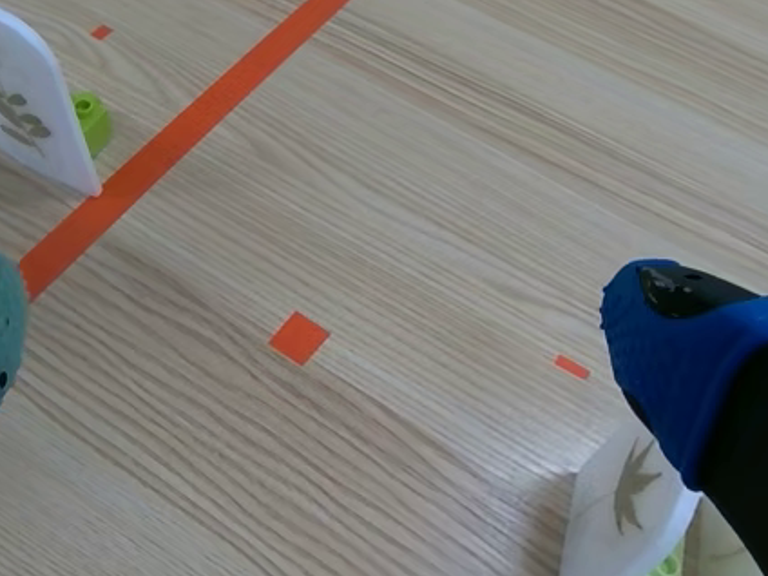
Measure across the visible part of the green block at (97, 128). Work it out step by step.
Actual size ≈ 2.7 cm
Edge pixels: (86, 94), (104, 147)
Size in pixels = √((104 − 86)² + (147 − 94)²) = 56 px
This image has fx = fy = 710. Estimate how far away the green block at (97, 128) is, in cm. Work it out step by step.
Distance = focal length × actual size ÷ size in pixels = 710 × 2.7 ÷ 56 = 34.2 cm
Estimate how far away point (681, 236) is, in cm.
36.2
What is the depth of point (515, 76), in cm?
40.9
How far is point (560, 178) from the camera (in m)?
0.37
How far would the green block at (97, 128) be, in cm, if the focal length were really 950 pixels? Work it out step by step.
Distance = focal length × actual size ÷ size in pixels = 950 × 2.7 ÷ 56 = 45.8 cm
